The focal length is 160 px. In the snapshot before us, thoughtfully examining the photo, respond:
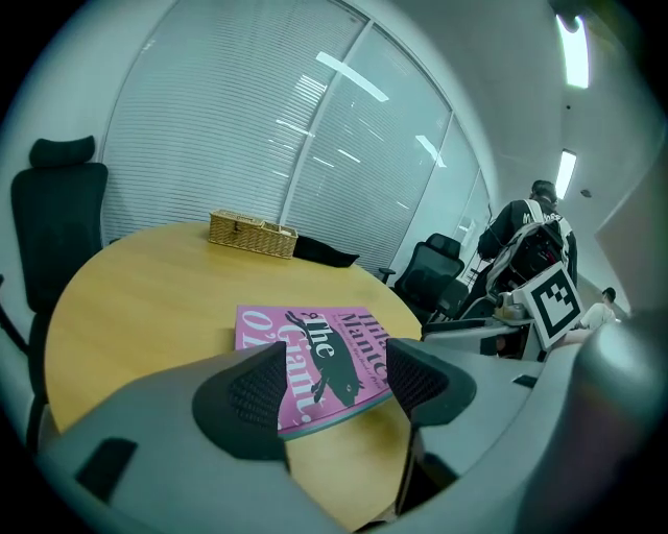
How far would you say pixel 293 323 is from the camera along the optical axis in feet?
0.679

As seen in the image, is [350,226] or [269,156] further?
[350,226]

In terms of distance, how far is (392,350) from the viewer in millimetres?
80

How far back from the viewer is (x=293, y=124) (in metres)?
0.612

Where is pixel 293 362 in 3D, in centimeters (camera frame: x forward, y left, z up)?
(15.5, 4.5, -10.6)

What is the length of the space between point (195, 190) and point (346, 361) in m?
0.895

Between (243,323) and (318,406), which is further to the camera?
(243,323)

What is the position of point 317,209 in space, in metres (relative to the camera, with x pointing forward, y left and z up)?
(0.896, 0.100, 0.336)

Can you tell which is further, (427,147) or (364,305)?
(427,147)

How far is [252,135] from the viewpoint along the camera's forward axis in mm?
555

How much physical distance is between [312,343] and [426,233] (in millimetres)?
1721

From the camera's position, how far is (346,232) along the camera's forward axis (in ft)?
3.489

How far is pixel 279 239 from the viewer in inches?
20.23

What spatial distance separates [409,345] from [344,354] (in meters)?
0.142

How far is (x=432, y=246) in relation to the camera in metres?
1.381

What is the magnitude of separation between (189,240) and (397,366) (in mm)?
605

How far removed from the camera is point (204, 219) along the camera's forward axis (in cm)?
63.1

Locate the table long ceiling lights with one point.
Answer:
(572, 47)
